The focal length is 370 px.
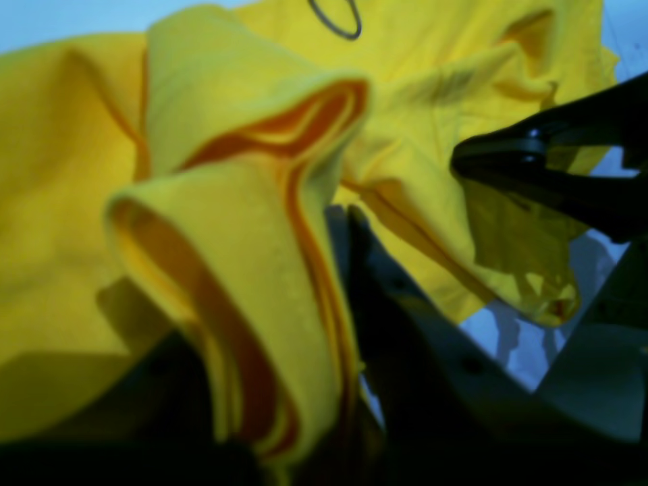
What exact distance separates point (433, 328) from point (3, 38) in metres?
0.145

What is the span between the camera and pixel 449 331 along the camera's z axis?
7.2cm

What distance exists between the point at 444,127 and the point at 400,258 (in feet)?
0.227

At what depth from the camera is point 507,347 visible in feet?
0.759

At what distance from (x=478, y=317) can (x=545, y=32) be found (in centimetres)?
16.6

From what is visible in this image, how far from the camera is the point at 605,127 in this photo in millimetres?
167

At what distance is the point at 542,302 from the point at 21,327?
0.238 m

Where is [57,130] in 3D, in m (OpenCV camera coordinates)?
(-0.076, -0.032, 0.103)

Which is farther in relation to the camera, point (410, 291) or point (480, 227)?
point (480, 227)

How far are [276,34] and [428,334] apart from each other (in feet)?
0.429

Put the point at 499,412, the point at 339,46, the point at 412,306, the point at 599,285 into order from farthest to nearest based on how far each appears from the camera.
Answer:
the point at 599,285 > the point at 339,46 > the point at 412,306 > the point at 499,412

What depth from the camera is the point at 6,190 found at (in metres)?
0.098

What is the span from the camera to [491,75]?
0.196 m

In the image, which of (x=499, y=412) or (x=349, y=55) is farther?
(x=349, y=55)

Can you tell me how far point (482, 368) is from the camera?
0.211ft

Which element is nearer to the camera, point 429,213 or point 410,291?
point 410,291

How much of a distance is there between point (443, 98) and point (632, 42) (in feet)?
0.788

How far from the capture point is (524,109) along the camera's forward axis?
21.9 centimetres

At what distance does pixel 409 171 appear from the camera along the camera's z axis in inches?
6.13

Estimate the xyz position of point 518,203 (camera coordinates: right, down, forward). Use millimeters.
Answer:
(110, -22, 208)

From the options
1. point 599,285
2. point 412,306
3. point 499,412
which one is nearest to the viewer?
point 499,412

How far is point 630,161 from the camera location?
0.608ft

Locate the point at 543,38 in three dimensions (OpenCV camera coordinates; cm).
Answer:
(12.4, -11.5, 20.7)
